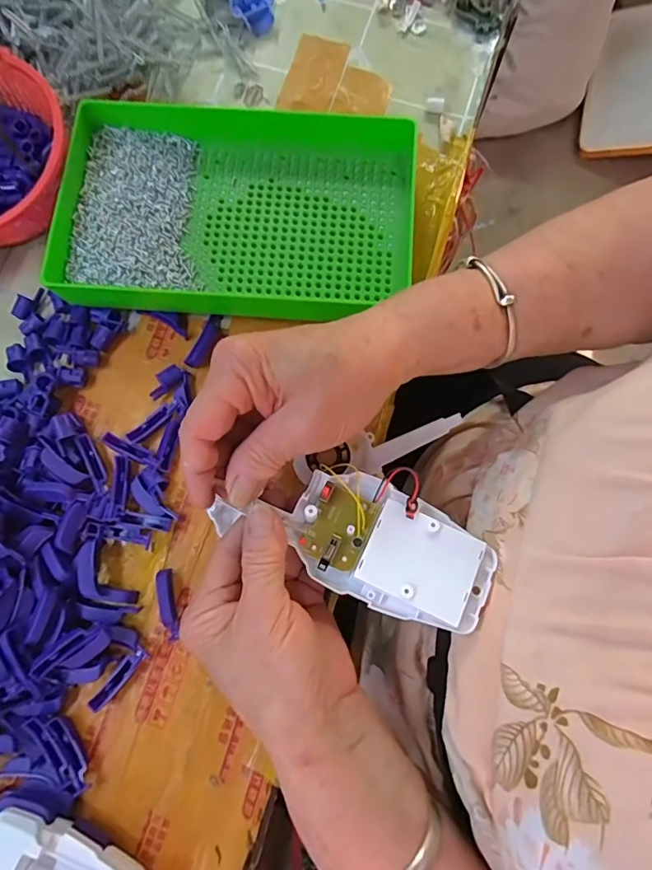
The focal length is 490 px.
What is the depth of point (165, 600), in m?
0.299
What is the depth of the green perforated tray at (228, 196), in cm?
34.4
